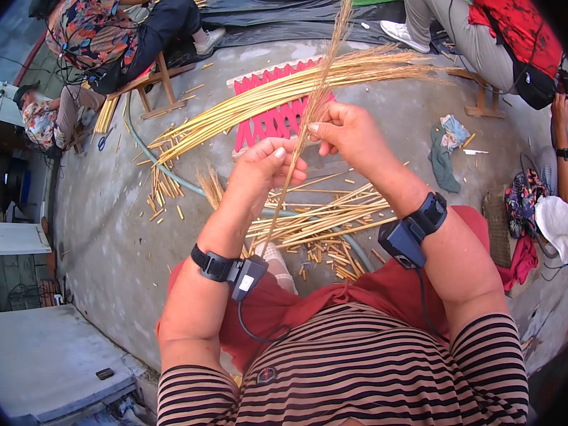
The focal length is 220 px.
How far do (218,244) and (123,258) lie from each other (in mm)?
1055

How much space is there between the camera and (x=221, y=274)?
0.905 feet

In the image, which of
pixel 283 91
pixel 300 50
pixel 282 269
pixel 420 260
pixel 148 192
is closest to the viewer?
pixel 420 260

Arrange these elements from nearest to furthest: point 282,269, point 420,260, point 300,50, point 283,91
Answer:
point 420,260 → point 283,91 → point 282,269 → point 300,50

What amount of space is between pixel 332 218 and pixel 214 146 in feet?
1.772

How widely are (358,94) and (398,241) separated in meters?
0.713

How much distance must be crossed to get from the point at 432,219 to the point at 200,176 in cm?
72.7

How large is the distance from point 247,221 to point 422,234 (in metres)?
0.222

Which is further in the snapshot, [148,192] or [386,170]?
[148,192]

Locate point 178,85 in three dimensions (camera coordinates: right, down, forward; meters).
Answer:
(-0.557, -0.686, 0.922)

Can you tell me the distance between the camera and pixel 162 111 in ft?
3.046

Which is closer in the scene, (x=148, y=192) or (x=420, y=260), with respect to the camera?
(x=420, y=260)

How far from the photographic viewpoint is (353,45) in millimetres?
727

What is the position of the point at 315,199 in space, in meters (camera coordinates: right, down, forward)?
(0.107, -0.047, 0.745)

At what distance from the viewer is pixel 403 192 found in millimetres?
214

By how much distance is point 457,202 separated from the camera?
604 mm

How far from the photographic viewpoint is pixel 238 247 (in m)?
0.294

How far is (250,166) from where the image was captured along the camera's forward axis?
0.269m

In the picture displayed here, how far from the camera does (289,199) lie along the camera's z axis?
745mm

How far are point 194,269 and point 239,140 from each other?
0.334 metres

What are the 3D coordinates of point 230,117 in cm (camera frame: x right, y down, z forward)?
(-13.6, -24.4, 51.0)

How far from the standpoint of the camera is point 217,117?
0.523 metres
